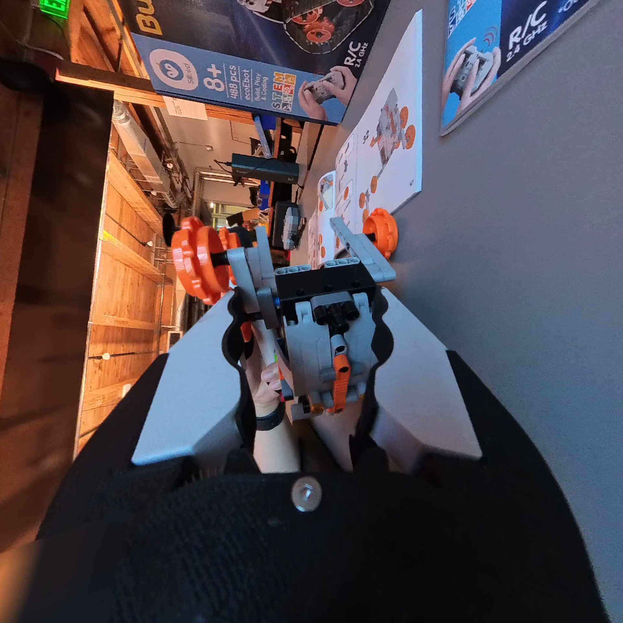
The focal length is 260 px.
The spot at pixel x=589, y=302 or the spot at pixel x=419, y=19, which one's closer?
the spot at pixel x=589, y=302
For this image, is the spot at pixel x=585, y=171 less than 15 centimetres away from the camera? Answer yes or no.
yes
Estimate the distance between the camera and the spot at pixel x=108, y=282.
469.8 centimetres
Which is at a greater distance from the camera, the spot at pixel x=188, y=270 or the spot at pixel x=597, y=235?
the spot at pixel x=188, y=270
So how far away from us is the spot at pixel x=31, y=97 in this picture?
261.2 centimetres
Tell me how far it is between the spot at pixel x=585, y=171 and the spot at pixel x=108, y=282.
595.6 centimetres
